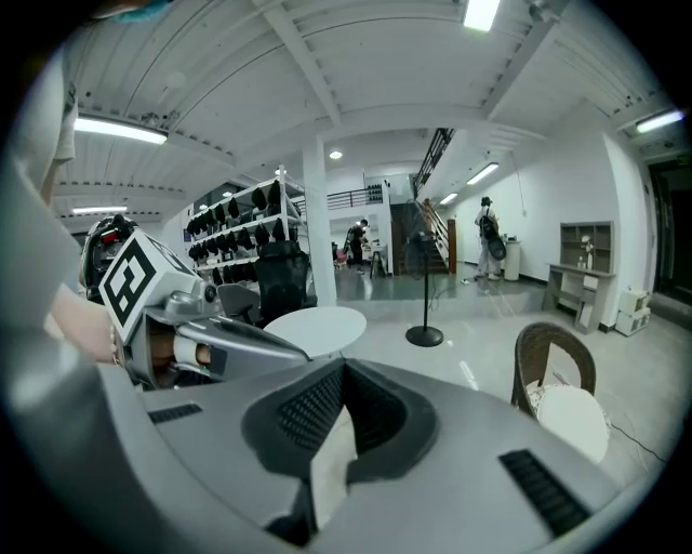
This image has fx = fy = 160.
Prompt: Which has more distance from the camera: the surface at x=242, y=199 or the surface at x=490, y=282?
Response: the surface at x=490, y=282

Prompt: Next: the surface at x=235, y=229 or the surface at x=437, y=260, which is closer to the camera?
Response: the surface at x=235, y=229

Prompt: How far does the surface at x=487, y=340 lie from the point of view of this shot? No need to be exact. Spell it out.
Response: four feet

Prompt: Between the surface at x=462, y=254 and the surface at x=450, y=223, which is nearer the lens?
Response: the surface at x=450, y=223

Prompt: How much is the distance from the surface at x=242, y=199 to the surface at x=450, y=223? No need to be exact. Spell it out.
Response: twelve feet

